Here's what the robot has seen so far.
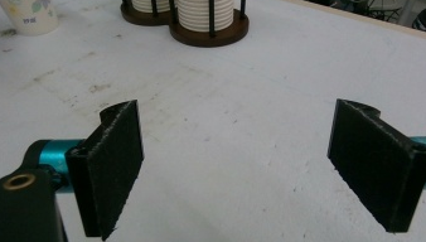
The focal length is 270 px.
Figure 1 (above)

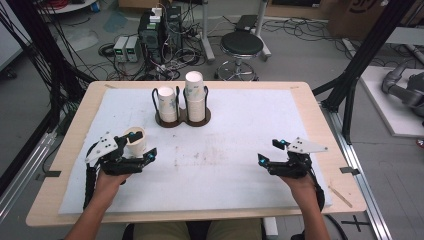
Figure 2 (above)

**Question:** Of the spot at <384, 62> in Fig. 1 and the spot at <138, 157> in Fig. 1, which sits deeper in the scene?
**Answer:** spot at <384, 62> in Fig. 1

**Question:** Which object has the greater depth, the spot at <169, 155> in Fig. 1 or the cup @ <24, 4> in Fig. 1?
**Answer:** cup @ <24, 4> in Fig. 1

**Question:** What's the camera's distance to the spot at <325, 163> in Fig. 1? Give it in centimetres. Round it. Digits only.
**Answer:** 21

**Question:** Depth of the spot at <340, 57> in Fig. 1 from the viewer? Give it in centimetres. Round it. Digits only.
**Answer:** 32

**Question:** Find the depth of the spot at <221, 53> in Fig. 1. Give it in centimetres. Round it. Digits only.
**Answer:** 33

